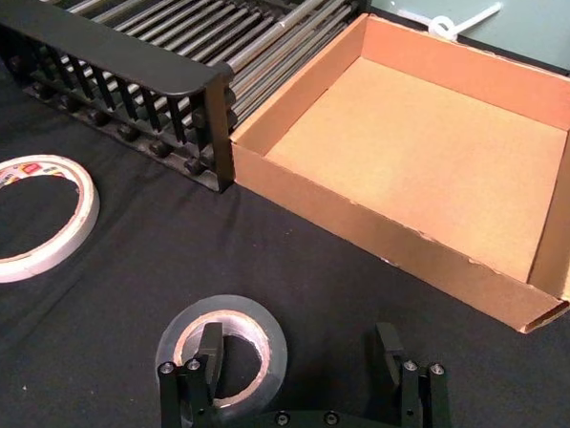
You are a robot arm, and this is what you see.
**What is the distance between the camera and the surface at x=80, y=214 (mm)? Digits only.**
230

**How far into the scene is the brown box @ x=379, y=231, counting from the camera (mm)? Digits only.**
214

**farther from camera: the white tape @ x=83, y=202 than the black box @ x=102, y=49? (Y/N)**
Y

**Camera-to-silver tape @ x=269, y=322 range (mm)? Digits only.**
191

